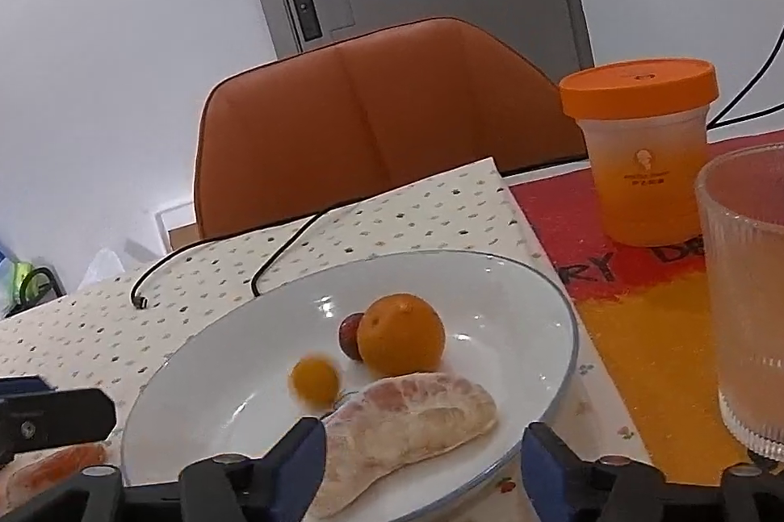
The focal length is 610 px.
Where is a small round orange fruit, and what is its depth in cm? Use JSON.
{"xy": [316, 379], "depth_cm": 27.9}
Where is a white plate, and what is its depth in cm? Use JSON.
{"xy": [211, 402], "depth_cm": 29.2}
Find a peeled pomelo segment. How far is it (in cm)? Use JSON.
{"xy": [412, 434], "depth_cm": 23.6}
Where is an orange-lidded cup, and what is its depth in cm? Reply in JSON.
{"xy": [647, 152], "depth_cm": 33.6}
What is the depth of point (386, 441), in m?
0.235
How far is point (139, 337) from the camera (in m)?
0.433
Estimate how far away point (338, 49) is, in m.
0.742
